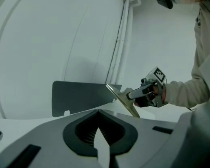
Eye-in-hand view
(1) Range to the board at (123, 99) (m)?
Solution: 0.228
(2) Estimate how far from the lens the dark grey panel at (81, 98) is. (in m)
Solution: 0.423
(3) how far away is the spot at (97, 62) from the camera in this shot
(in m)
Solution: 0.623
